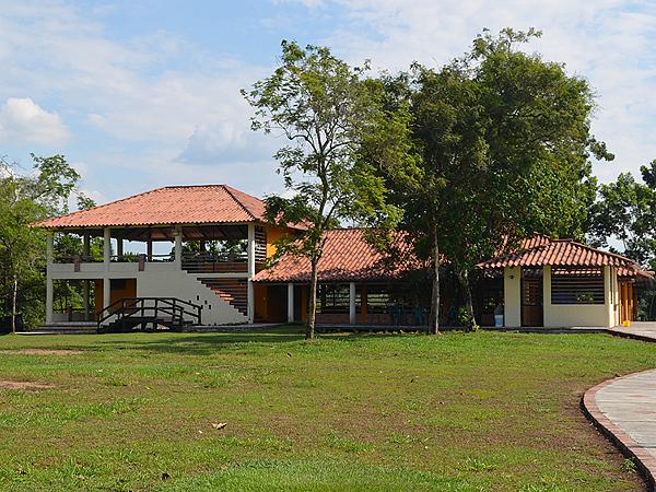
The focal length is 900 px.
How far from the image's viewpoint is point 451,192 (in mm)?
28391

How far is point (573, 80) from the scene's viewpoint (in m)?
28.6

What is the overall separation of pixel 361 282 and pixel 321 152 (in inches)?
477

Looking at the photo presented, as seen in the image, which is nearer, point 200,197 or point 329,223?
point 329,223

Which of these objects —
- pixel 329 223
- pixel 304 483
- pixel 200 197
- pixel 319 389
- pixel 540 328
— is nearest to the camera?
pixel 304 483

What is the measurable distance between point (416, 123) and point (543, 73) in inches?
165

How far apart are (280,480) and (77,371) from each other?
10.1 meters

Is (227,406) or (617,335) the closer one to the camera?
(227,406)

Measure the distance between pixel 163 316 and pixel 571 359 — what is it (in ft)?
72.1

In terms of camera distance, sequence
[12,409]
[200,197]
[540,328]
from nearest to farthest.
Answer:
[12,409]
[540,328]
[200,197]

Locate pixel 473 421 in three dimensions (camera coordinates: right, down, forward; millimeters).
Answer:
(1702, 2046, 10547)

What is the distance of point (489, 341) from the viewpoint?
25078 millimetres

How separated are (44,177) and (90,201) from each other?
3.69 meters

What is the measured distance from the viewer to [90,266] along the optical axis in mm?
40031

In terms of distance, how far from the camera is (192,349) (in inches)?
938

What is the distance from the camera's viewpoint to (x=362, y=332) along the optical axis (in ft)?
105

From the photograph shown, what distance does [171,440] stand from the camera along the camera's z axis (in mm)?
9148

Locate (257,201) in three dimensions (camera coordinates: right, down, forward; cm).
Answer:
(-340, -213, 4356)

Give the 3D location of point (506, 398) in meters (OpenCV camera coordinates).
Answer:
(2.51, 2.14, 12.70)

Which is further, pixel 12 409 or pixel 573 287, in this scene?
pixel 573 287

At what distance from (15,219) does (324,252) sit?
44.1ft

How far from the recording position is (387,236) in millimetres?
27703

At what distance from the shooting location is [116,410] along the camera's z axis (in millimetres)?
11250
